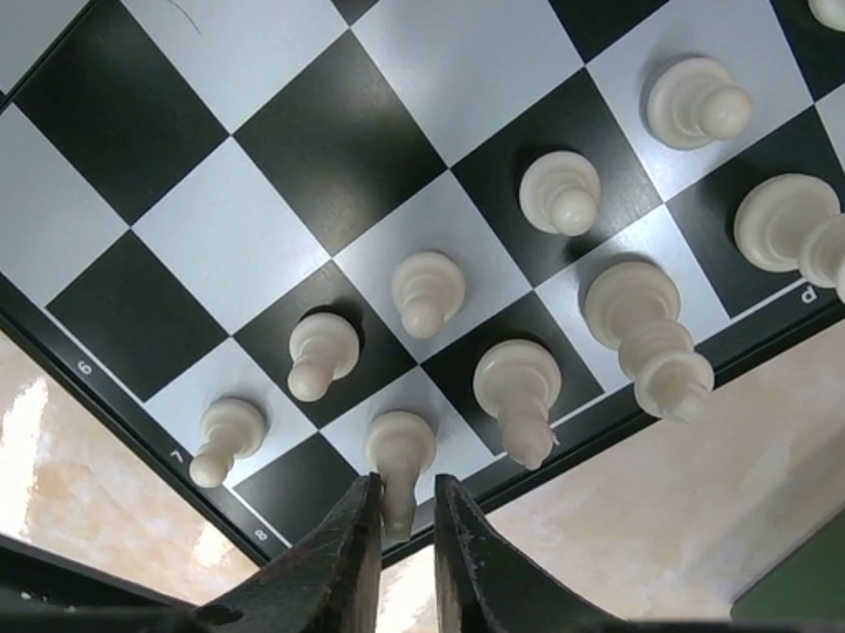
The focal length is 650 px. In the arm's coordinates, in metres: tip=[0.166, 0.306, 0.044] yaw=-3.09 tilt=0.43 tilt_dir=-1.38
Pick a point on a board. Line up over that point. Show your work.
Board: at (151, 180)
Going straight down, the gripper lands at: (408, 488)
Error right in the image ≈ -0.056 m
Error up in the image ≈ 0.065 m
Image right, in the arm's axes = (cos(yaw), sin(yaw)) = (cos(-3.09), sin(-3.09)) = (-0.999, -0.052)
Image up, in the arm's axes = (-sin(yaw), cos(yaw)) = (0.052, -0.999)
Move = error right · image right + error up · image up = -0.056 · (-0.999, -0.052) + 0.065 · (0.052, -0.999) = (0.059, -0.062) m
Goal = tip + move = (0.166, 0.306) + (0.059, -0.062) = (0.225, 0.244) m
Distance to move = √(0.059² + (-0.062)²) = 0.086 m
Lined up already (within 0.02 m)? 0.086 ≥ 0.02, so no
